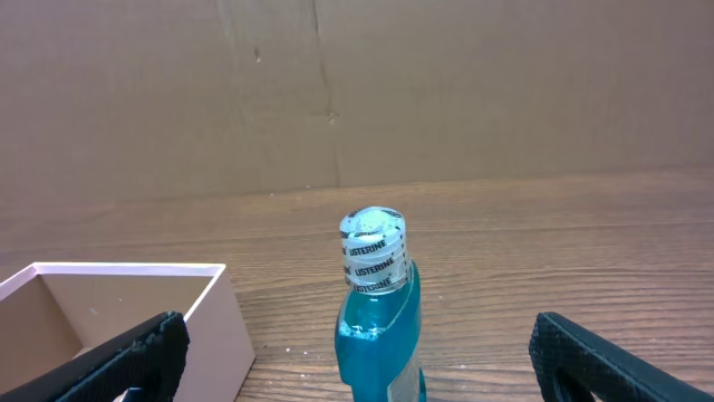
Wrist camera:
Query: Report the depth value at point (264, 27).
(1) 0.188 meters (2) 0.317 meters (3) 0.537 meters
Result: 3
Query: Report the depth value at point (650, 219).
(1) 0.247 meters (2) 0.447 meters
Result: 2
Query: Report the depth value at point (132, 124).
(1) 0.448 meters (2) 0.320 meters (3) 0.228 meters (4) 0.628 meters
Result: 4
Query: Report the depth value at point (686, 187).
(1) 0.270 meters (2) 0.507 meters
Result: 2
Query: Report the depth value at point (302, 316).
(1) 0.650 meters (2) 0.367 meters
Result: 2
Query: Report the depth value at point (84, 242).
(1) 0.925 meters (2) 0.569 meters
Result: 2
